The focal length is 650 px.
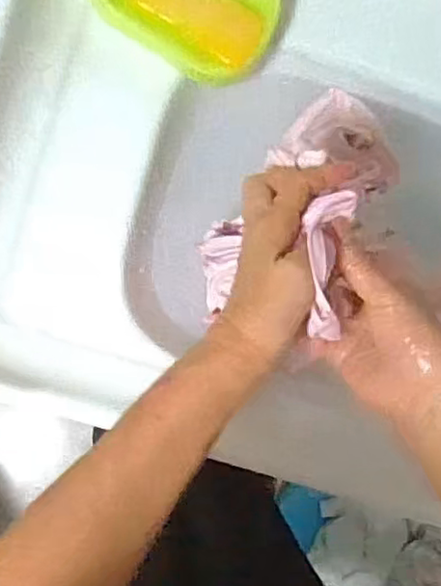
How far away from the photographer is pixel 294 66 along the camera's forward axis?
604mm

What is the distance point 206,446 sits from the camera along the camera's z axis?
36.1cm

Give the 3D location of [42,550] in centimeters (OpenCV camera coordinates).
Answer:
(-8.6, 12.5, 30.5)

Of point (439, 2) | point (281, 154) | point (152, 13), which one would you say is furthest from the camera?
point (439, 2)

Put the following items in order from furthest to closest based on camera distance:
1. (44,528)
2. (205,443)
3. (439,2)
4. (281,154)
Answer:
1. (439,2)
2. (281,154)
3. (205,443)
4. (44,528)

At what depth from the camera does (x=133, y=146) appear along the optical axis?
586 millimetres

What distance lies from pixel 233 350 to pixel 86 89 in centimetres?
30.6

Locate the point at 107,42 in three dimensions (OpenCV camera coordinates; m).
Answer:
(-0.094, -0.208, 0.560)

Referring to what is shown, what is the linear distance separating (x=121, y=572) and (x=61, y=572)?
0.130 feet

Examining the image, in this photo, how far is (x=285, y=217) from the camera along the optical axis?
403 millimetres

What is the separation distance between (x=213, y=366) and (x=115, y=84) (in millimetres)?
317

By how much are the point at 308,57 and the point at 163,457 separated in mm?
411

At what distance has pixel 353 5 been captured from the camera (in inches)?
23.12

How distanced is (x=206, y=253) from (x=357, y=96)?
21.9cm

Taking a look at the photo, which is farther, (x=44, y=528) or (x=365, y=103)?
(x=365, y=103)

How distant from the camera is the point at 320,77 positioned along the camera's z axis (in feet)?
1.992

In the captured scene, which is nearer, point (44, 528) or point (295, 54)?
point (44, 528)

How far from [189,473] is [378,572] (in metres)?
0.951

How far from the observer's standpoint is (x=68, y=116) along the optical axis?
0.553 meters

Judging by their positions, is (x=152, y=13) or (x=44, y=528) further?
(x=152, y=13)

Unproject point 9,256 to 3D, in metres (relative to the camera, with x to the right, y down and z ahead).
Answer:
(-0.169, -0.028, 0.523)

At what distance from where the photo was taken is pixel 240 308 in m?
0.370

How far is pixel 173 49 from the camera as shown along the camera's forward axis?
1.723ft
